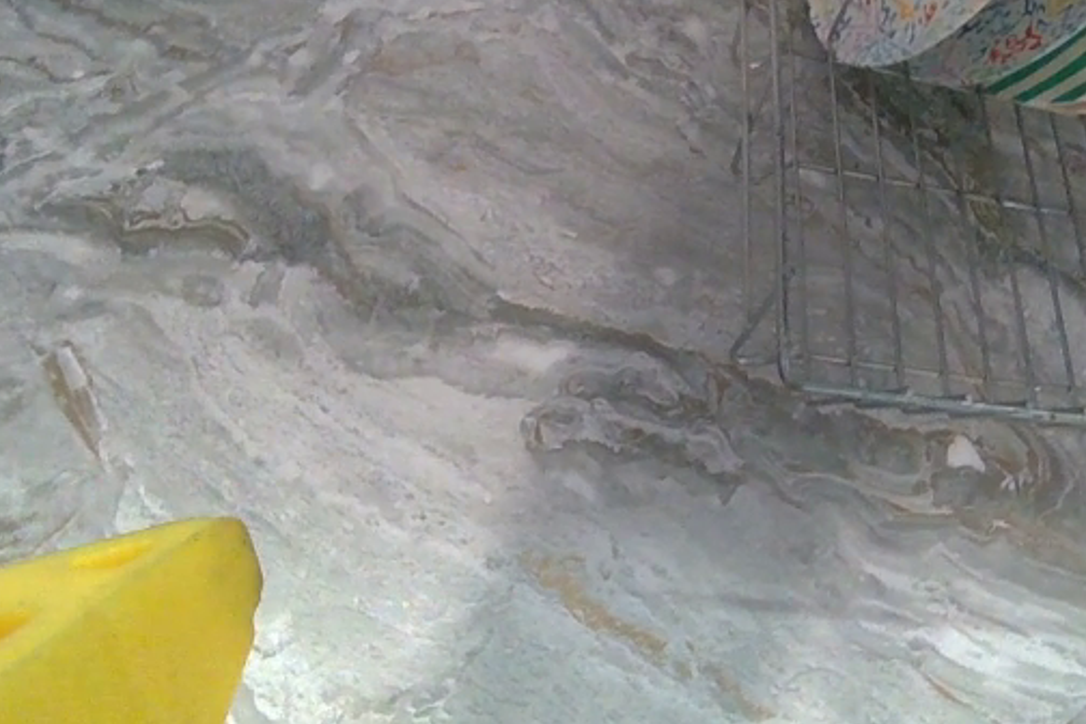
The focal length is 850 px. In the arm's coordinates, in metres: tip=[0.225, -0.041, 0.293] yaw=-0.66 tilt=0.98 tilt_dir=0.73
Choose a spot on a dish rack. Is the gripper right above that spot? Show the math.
Dish rack: pixel (959, 251)
Going straight down, the gripper lands at: (487, 673)
Offset right in the image ≈ 0.248 m
Offset up in the image ≈ 0.227 m
Image right, in the arm's axes = (cos(yaw), sin(yaw)) = (cos(-0.66), sin(-0.66)) = (0.790, -0.613)
Image up, in the arm's axes = (-sin(yaw), cos(yaw)) = (0.613, 0.790)
Move = offset right * image right + offset up * image up = 0.248 * (0.790, -0.613) + 0.227 * (0.613, 0.790) = (0.335, 0.027) m
Target = tip + move = (0.225, -0.041) + (0.335, 0.027) = (0.560, -0.014) m
Distance to move = sqrt(0.335^2 + 0.027^2) = 0.336 m
Lined up (within 0.02 m)? 0.336 >= 0.02, so no
